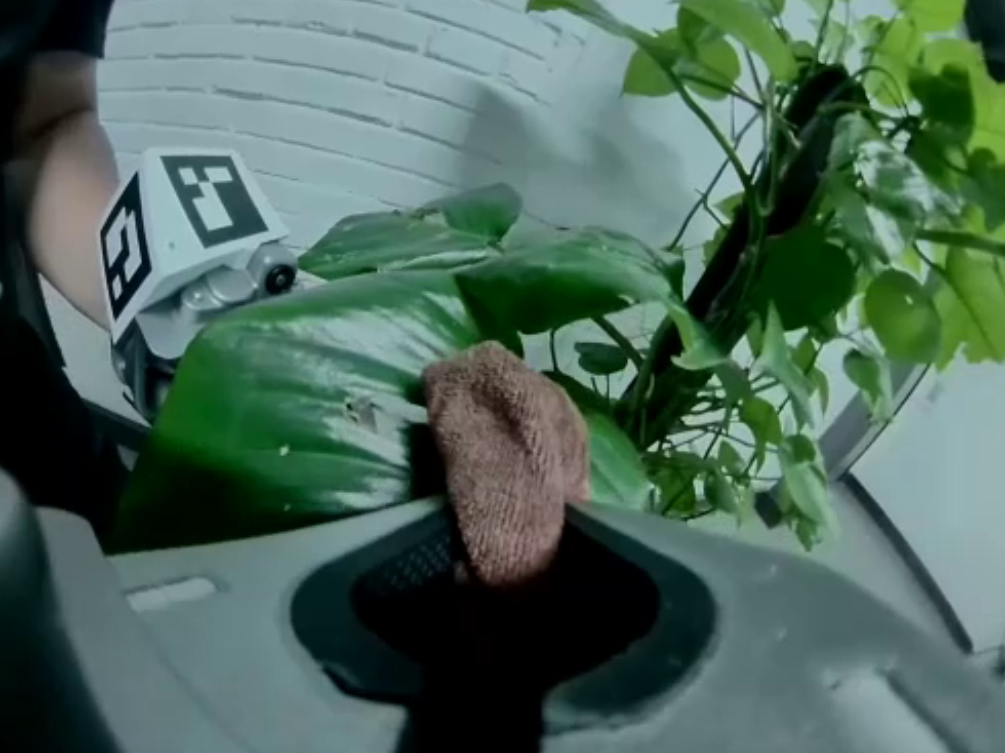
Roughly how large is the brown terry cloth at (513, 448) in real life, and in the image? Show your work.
Real size ≈ 7.6 cm
Opposite edges: (486, 342), (545, 569)
Apparent size = √((545 − 486)² + (569 − 342)²) = 235 px
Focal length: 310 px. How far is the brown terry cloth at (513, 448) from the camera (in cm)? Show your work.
Distance = focal length × real size / apparent size = 310 × 7.6 / 235 = 10.0 cm
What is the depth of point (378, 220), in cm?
28.4
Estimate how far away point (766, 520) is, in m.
1.48
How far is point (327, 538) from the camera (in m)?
0.06
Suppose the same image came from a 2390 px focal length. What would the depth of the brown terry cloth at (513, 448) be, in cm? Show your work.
Distance = focal length × real size / apparent size = 2390 × 7.6 / 235 = 77.3 cm
